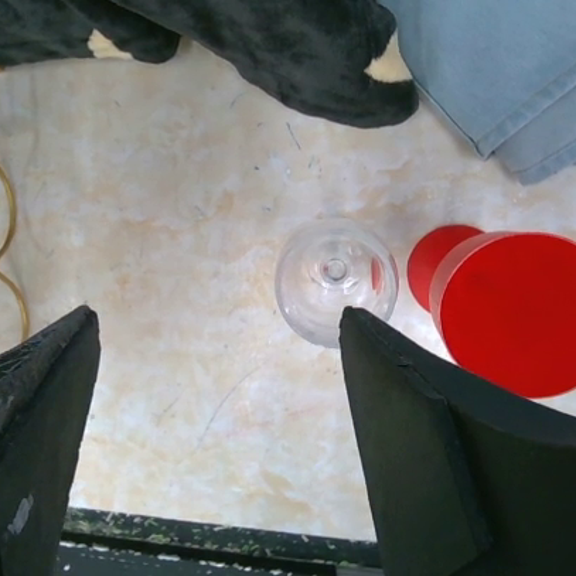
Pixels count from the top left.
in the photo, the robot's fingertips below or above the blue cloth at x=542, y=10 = below
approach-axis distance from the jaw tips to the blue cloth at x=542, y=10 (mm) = 281
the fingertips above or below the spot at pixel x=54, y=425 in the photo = above
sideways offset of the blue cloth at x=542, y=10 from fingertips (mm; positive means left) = -214
